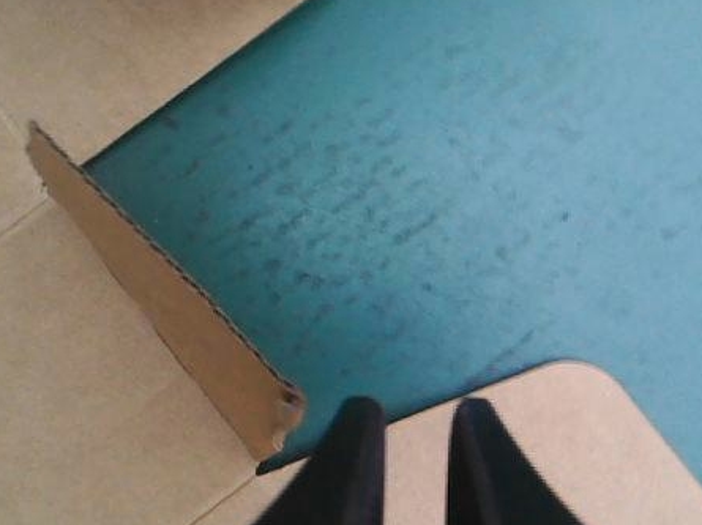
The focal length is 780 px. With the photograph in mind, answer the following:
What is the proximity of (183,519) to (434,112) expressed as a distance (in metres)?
0.137

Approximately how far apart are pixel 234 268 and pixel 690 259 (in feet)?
0.445

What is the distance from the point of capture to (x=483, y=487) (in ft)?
0.297

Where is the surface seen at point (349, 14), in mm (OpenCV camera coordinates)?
(0, -73, 229)

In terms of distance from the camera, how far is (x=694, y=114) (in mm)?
230

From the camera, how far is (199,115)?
0.228 meters

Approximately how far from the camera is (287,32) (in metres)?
0.229

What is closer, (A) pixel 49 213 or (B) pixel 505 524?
(B) pixel 505 524

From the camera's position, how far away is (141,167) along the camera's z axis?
22.8cm

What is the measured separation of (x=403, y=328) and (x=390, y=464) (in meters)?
0.039

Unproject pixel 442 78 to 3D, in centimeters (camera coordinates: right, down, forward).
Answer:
(2.7, -5.5, 22.9)

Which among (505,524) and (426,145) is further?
(426,145)

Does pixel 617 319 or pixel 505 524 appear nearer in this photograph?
pixel 505 524

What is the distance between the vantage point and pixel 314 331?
0.227 m

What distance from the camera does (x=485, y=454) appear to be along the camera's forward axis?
0.098 metres

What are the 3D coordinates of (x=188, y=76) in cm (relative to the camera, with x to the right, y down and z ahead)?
(-4.6, -5.3, 22.7)

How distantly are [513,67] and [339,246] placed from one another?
0.245 feet

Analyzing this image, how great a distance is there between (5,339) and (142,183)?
0.057 m

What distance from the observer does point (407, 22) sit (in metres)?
0.229

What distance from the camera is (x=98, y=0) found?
0.227 metres

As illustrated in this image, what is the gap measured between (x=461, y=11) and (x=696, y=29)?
0.072m
